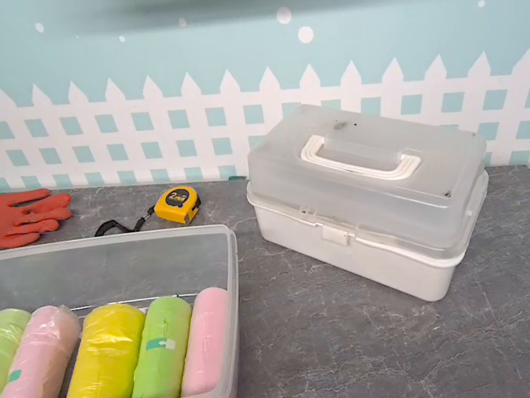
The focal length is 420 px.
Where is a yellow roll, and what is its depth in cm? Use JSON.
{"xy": [105, 365], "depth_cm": 40.5}
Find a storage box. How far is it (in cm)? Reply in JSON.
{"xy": [138, 267], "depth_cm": 49.6}
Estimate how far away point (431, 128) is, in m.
0.500
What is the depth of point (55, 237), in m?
0.626
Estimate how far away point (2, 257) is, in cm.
46.5
